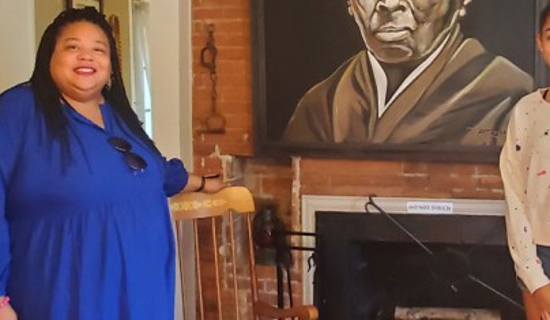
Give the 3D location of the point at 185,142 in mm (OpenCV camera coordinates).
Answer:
(-390, -80, 3074)

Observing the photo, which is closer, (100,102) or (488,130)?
(100,102)

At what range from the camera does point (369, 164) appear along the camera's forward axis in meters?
2.79

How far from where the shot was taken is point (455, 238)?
2692 mm

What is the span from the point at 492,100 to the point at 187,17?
136cm

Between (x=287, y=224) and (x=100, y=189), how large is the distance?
1.38m

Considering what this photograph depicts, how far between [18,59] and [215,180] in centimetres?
155

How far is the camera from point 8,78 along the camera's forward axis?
3298 millimetres

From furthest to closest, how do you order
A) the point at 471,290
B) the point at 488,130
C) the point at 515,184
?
the point at 471,290 → the point at 488,130 → the point at 515,184

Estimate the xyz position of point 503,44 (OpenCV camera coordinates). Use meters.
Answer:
(0.88, -0.44, 2.52)

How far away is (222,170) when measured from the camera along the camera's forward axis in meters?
3.00

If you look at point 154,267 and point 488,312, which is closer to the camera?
point 154,267

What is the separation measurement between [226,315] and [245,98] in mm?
980

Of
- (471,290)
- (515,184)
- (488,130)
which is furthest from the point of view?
(471,290)

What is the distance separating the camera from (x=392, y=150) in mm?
2707

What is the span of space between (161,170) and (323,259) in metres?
1.13

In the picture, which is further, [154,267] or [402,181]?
[402,181]

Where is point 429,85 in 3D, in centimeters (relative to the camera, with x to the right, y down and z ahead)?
(61, -30, 264)

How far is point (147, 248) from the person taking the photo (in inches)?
70.8

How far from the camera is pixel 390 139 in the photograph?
2710 mm

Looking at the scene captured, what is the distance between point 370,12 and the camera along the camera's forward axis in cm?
268

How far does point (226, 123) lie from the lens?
9.84ft

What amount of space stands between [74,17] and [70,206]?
19.1 inches
